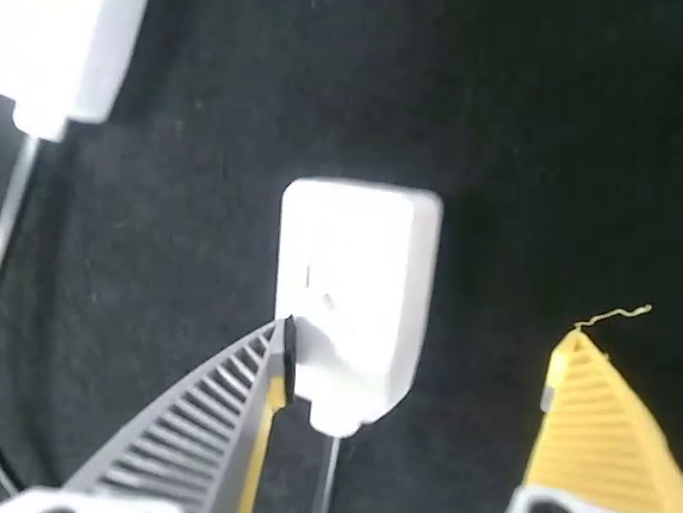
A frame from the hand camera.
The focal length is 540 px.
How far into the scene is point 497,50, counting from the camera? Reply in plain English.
The z-distance from the camera to point 497,50 is 13cm.
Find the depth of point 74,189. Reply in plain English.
The distance from the camera to point 74,189 is 14cm.
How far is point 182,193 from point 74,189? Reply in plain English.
The distance separating point 182,193 and point 74,189 is roughly 3cm.
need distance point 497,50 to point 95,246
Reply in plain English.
The actual distance between point 497,50 and point 95,246 is close to 11cm.
